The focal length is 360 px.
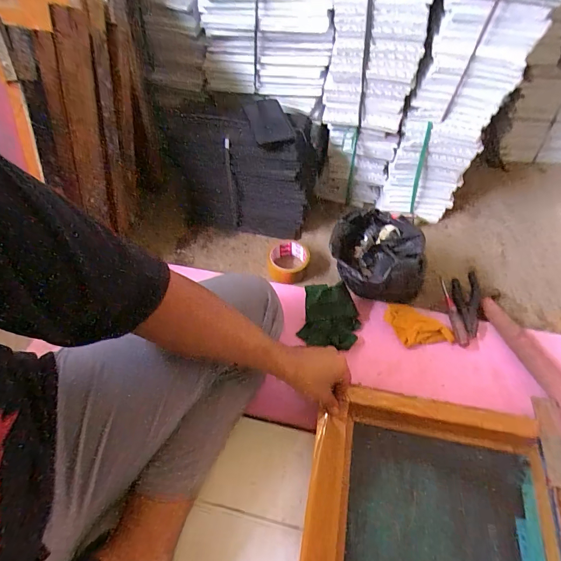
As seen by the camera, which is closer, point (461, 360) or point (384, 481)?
point (384, 481)

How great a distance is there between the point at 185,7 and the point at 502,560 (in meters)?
1.07

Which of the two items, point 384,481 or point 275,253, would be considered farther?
point 275,253

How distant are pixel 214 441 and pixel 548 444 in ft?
1.64

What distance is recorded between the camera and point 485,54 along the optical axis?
59.4cm

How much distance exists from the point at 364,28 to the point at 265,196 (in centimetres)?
36.0

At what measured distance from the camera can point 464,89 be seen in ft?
2.11

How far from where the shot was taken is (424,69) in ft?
2.07

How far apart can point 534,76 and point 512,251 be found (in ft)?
1.32

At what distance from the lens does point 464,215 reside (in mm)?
865

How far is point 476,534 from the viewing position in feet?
1.65

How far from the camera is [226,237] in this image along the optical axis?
0.83 m

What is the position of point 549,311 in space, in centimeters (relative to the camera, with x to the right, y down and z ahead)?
(54.0, 6.3, 71.2)

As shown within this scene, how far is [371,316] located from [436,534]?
349 millimetres

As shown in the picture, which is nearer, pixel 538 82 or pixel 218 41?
pixel 218 41

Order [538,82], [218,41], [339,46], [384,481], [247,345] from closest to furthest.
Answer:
1. [247,345]
2. [384,481]
3. [339,46]
4. [218,41]
5. [538,82]

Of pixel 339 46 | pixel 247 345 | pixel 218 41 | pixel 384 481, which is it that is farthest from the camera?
pixel 218 41

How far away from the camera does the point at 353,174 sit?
851mm

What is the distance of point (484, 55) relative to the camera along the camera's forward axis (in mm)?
596

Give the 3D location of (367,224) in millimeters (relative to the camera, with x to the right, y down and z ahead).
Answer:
(170, -109, 691)

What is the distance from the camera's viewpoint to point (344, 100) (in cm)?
69.1

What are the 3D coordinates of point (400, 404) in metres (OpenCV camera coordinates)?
(0.195, 0.202, 0.580)

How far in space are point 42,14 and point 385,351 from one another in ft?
2.69
